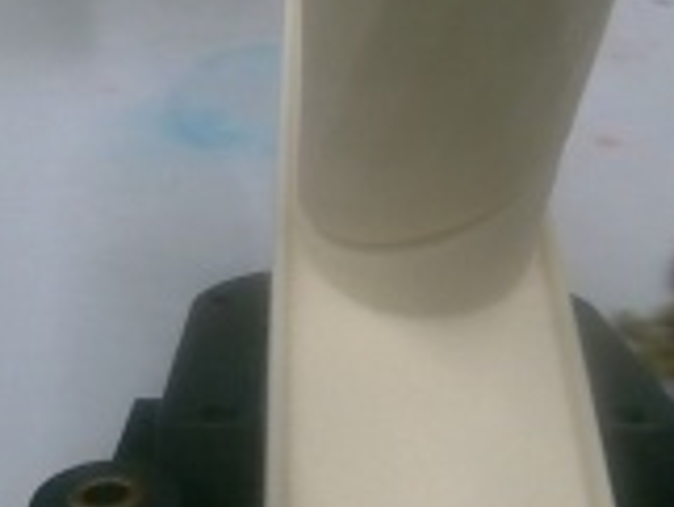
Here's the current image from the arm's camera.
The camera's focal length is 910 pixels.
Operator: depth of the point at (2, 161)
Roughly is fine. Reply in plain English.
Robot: The point at (2, 161) is at a depth of 9 in.
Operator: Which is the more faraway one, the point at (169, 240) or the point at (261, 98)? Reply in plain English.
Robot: When the point at (169, 240) and the point at (261, 98) are compared by camera distance, the farther is the point at (261, 98).
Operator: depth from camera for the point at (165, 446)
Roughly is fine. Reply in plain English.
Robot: From the viewpoint of this photo, the point at (165, 446) is 3 in away.
